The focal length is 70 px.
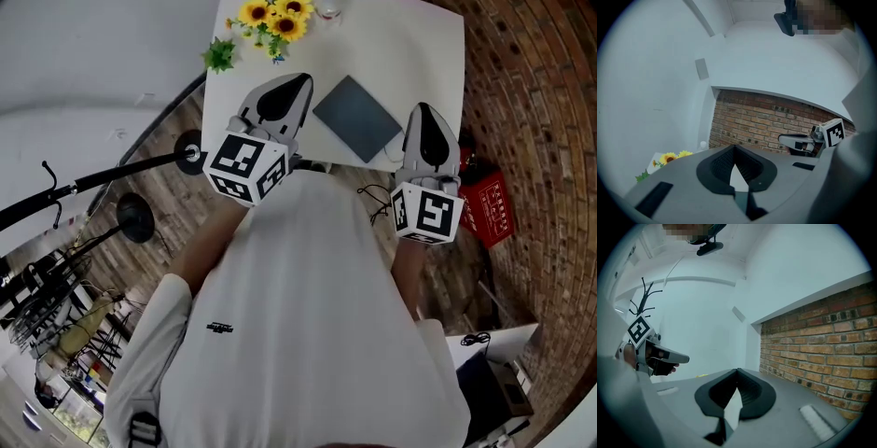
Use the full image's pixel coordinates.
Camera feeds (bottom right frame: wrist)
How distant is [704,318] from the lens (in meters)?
0.800

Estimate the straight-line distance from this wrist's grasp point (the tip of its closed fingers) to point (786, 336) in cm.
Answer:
57.9

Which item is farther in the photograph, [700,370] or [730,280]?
[730,280]

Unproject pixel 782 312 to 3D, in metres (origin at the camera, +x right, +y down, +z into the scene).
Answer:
(0.369, -0.184, 0.457)

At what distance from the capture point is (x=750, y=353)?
787 mm

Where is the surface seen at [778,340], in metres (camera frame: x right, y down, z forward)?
(0.396, 0.045, 0.566)

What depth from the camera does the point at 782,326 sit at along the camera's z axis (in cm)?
53.4

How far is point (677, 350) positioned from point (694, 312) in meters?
0.534

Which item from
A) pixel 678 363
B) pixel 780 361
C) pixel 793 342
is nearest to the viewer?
pixel 678 363

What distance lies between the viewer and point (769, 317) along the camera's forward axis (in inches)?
22.77

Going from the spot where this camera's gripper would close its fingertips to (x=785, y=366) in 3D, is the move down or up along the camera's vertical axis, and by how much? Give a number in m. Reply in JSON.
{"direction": "down", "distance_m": 0.213}

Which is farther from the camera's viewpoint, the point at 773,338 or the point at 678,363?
the point at 773,338

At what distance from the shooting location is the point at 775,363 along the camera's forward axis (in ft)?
1.846

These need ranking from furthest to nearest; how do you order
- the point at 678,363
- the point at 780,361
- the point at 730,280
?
the point at 730,280 > the point at 780,361 > the point at 678,363

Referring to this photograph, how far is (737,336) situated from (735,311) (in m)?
0.337

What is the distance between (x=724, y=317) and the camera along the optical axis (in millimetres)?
885

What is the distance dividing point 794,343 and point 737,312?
717mm

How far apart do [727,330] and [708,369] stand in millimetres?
572

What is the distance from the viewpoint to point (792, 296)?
0.990ft

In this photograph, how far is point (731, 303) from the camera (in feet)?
3.074

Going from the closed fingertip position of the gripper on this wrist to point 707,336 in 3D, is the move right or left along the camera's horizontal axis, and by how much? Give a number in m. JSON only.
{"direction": "left", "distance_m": 0.360}

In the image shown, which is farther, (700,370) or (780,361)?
(700,370)

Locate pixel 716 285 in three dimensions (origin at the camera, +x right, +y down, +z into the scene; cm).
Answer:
(-33.4, -80.3, 89.0)

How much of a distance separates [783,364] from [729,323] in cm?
77.9

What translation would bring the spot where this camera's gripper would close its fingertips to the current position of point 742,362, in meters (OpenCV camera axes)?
(0.076, 0.292, 0.697)

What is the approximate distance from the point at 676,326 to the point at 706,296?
582mm

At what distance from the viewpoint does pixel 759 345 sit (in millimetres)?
829
